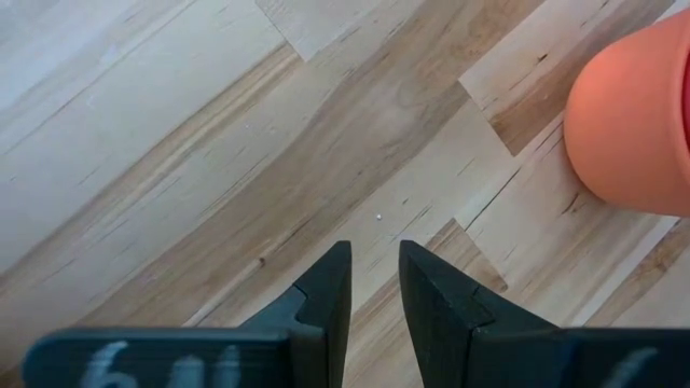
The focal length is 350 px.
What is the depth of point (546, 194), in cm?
16.1
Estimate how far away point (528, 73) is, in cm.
15.7
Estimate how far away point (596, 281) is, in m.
0.170
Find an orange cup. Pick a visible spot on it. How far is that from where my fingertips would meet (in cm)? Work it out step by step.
Where the fingertips would meet: pixel (379, 258), depth: about 11.0 cm
Orange cup: pixel (623, 129), depth: about 12.3 cm
Ahead = object depth - fingertip depth = 12.3 - 11.0 = 1.3 cm
Right of the fingertips: about 8.9 cm
Down from the fingertips: about -4.3 cm
Straight-line distance = sqrt(ahead^2 + right^2 + down^2) = sqrt(1.3^2 + 8.9^2 + (-4.3)^2) = 10.0 cm
